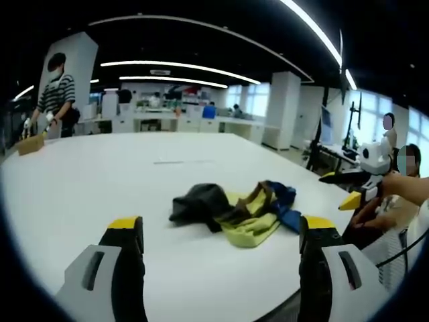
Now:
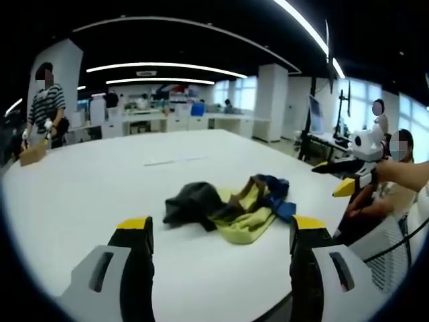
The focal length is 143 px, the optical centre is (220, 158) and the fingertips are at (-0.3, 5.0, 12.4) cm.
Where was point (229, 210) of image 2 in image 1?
[235, 213]
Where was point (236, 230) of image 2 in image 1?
[241, 233]
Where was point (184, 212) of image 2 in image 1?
[190, 212]
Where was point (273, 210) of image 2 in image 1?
[278, 216]
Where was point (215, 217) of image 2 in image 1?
[221, 219]
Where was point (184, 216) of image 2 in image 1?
[191, 215]
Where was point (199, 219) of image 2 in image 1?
[205, 220]
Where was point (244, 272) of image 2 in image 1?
[246, 274]
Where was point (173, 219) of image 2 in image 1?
[179, 217]
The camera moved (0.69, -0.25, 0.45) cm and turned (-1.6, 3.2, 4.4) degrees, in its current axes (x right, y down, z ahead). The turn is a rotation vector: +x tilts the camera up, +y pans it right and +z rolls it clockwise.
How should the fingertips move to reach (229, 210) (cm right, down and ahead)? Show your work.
In image 1: (235, 213)
Lens distortion: small
With the camera's turn undone = (235, 213) rotated by (1.6, -3.2, -4.4) degrees = (231, 207)
Shift in y = 207 - 210 = -3 px, too small to triangulate
Depth ≈ 27.0 cm
Right of the camera ≈ 1.7 cm
Down from the camera ≈ 10.4 cm
From the fingertips = (right, down, depth) - fingertips = (1.7, 10.4, 27.0) - (-0.3, 5.0, 12.4) = (2.0, 5.4, 14.6) cm
Between the fingers? no
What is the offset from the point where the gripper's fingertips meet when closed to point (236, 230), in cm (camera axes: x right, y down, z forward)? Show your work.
In image 1: (241, 233)
Lens distortion: too large to triangulate
Depth ≈ 24.8 cm
Right of the camera ≈ 3.0 cm
Down from the camera ≈ 13.8 cm
From the fingertips = (right, down, depth) - fingertips = (3.0, 13.8, 24.8) - (-0.3, 5.0, 12.4) = (3.3, 8.8, 12.4) cm
Between the fingers? no
